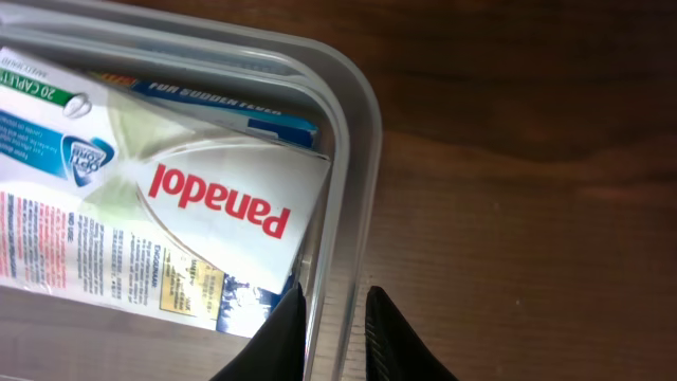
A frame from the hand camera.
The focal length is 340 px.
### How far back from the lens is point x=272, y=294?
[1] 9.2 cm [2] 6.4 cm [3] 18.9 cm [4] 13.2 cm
4

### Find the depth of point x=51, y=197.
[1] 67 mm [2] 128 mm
2

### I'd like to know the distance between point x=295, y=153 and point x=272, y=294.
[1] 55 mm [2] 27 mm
1

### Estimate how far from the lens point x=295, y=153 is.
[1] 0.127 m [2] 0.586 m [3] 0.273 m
1

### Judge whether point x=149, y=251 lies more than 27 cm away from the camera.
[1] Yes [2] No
2

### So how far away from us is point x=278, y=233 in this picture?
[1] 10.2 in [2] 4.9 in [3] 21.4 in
2

